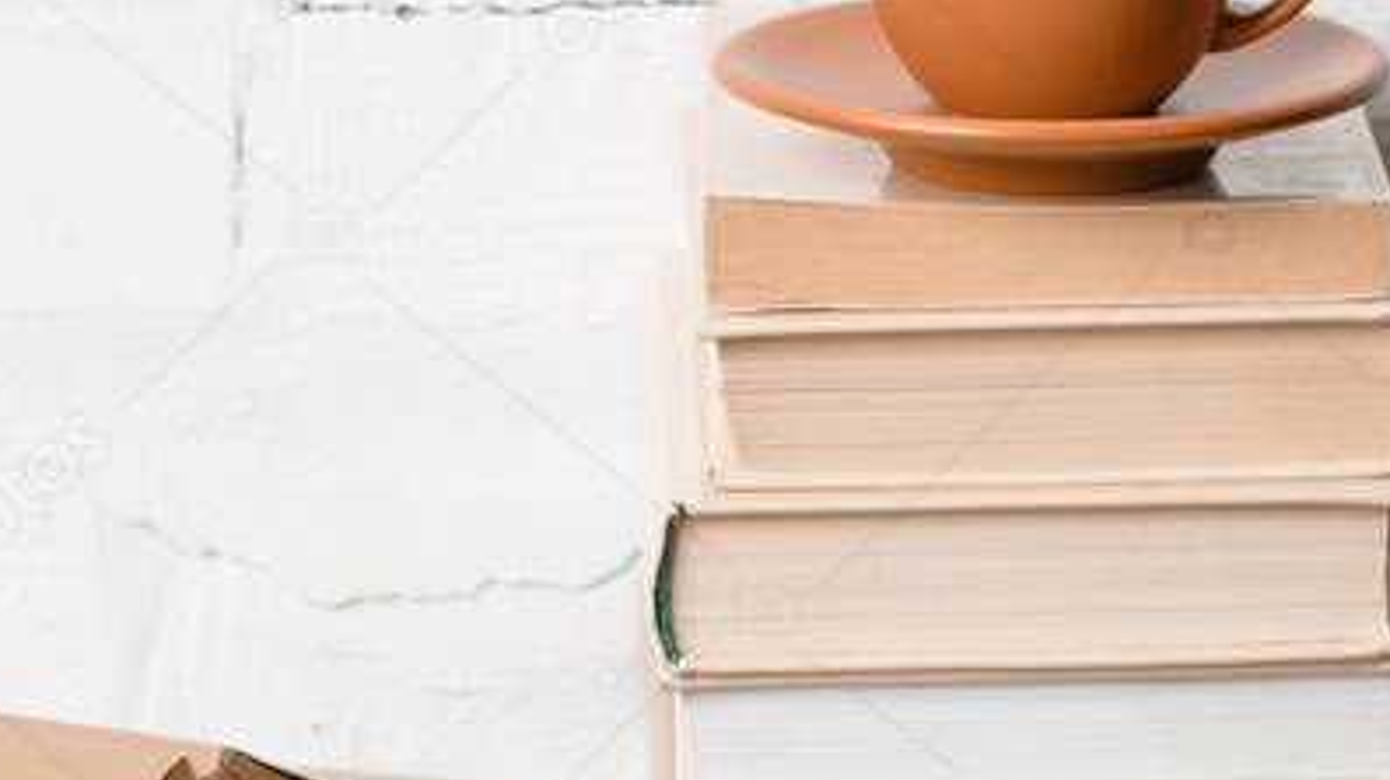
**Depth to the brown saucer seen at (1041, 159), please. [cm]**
96.0 centimetres

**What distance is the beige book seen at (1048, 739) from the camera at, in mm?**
951 millimetres

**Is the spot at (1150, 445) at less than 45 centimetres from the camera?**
no

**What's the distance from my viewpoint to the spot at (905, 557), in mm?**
949 millimetres

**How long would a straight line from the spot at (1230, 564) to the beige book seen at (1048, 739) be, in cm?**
4.5 centimetres

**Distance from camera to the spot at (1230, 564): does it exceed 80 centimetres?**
yes

